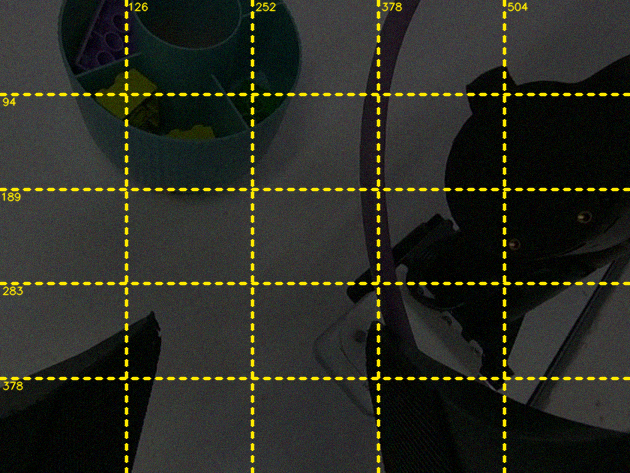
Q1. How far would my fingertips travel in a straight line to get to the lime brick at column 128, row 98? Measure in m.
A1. 0.190 meters

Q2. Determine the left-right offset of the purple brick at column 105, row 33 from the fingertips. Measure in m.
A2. left 0.111 meters

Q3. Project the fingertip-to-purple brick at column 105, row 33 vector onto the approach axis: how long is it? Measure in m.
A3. 0.230 meters

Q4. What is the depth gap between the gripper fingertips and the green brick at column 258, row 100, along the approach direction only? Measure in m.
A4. 0.230 meters

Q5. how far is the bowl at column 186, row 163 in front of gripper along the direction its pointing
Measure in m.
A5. 0.156 meters

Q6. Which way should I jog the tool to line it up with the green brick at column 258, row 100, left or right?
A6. left

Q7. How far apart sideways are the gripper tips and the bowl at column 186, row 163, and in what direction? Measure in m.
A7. left 0.054 meters

